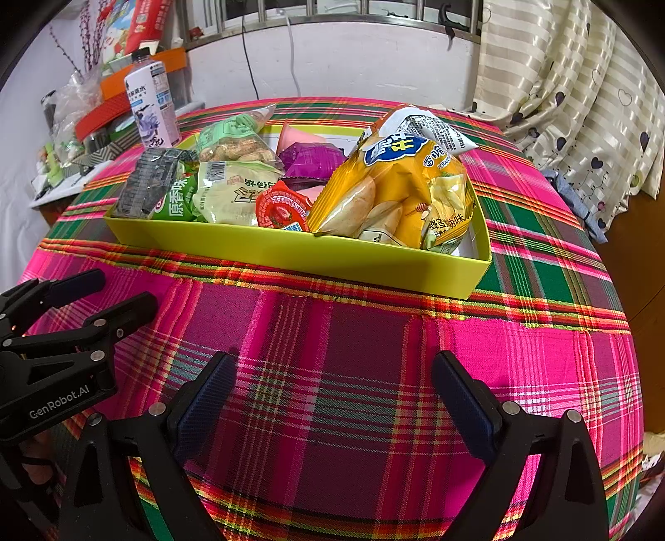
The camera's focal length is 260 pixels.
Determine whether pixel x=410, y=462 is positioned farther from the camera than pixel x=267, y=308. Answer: No.
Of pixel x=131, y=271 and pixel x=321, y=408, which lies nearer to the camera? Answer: That would be pixel x=321, y=408.
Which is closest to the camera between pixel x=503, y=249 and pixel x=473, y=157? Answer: The nearer one is pixel x=503, y=249.
